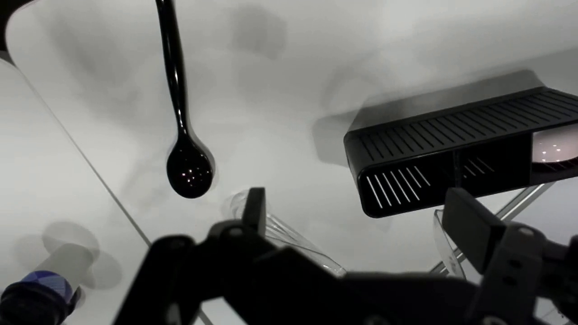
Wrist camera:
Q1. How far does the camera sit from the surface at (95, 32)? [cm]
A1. 36.3

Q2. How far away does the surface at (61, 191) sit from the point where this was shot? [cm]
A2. 45.0

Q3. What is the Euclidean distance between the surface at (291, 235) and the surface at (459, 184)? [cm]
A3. 24.3

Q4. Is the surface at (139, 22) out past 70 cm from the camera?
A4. nope

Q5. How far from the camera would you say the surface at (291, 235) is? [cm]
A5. 48.7

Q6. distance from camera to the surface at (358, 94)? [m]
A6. 0.401

